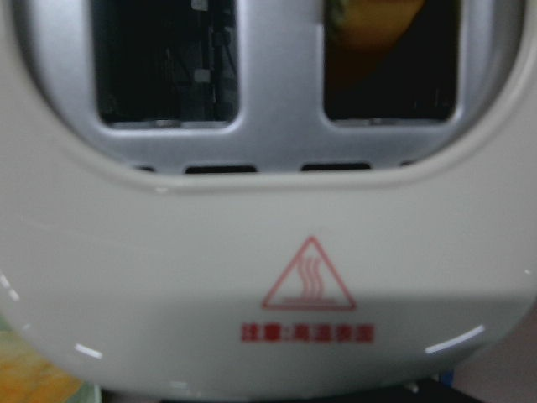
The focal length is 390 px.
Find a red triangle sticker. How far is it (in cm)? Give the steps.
Pixel: (310, 285)
Edge pixels: (309, 238), (309, 310)
Size in the image = 310 - 238 = 72 px
Real size ~ 1.4 cm
Depth = focal length * real size / size in the image = 390 * 1.4 / 72 = 7.6 cm
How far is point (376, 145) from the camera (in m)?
0.076
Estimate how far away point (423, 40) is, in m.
0.079
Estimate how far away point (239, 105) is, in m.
0.075
